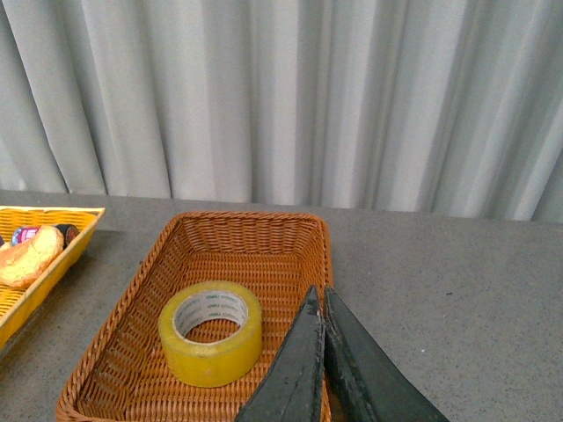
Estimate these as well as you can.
the tape width (centimetres): 10.2
est. distance the yellow tray at (18,302) to the basket at (273,252) (centimetres): 33.5
farther one between the basket at (273,252) and the tape: basket
